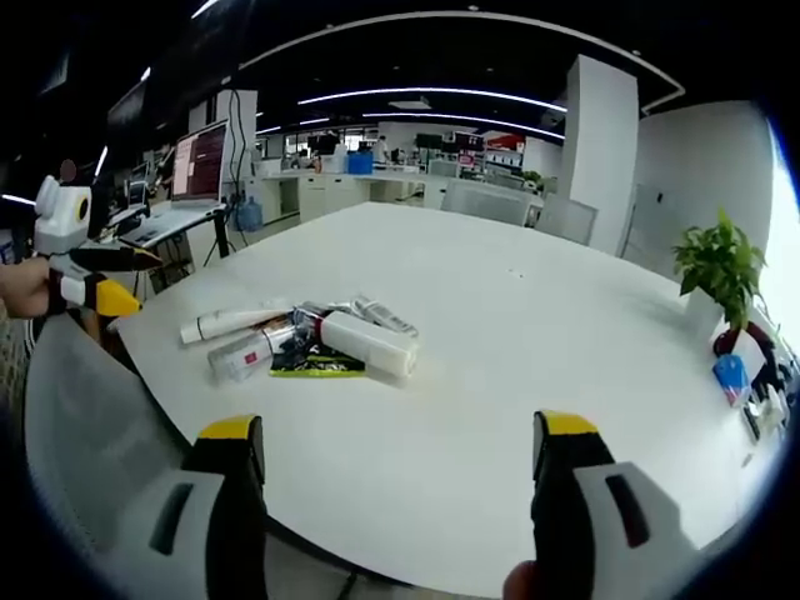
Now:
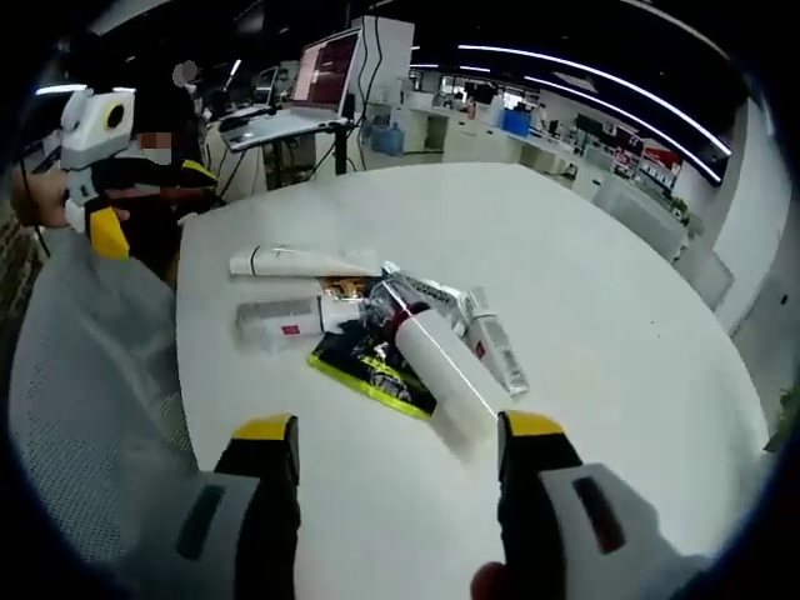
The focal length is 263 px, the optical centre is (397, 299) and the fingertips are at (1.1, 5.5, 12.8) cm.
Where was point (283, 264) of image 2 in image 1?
[221, 324]
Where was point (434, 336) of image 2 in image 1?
[345, 325]
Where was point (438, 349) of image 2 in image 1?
[351, 328]
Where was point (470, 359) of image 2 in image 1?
[372, 326]
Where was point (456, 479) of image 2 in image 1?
[396, 400]
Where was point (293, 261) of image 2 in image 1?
[229, 319]
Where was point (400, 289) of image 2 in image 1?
[310, 309]
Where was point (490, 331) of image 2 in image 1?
[378, 312]
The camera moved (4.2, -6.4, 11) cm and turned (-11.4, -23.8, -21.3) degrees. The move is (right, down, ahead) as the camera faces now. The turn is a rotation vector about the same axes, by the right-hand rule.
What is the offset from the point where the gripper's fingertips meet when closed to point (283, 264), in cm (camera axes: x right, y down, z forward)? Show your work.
Same point in image 1: (221, 324)
Lens distortion: too large to triangulate
Depth by eye ≈ 28.0 cm
Right of the camera ≈ -13.1 cm
Down from the camera ≈ -4.0 cm
Offset = (right, down, depth) - fingertips = (-13.1, -4.0, 28.0) - (1.1, 5.5, 12.8) = (-14.2, -9.5, 15.2) cm
Would the fingertips close on that exact spot? no
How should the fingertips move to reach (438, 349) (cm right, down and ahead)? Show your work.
Same point in image 1: (351, 328)
Lens distortion: small
Without the rotation = (351, 328) rotated by (11.4, 23.8, 21.3) degrees = (462, 278)
Shift in y = 278 - 349 = -71 px
Pixels from centre = 278 - 299 = -21 px
Depth = (focal length × move down - pixels from centre × move ahead) / shift = (263 × (-6.4) - (-21) × 11) / (-71) = (-1683.2 - (-231)) / (-71) = -1452.2 / (-71) = 20.5 cm
Right of the camera ≈ 3.3 cm
Down from the camera ≈ 4.0 cm
Offset = (right, down, depth) - fingertips = (3.3, 4.0, 20.5) - (1.1, 5.5, 12.8) = (2.2, -1.5, 7.7) cm
Would the fingertips close on that exact spot? no
